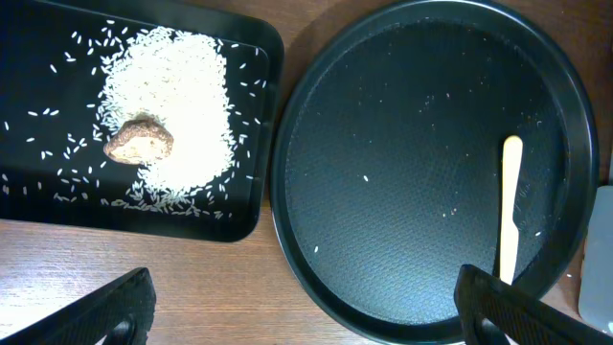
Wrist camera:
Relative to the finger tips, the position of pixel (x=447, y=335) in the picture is lower.
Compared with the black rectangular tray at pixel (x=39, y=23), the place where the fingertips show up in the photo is lower.
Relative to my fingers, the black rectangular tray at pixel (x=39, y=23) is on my left.
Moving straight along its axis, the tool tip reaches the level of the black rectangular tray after 21.7 cm.
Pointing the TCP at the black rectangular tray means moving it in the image up.
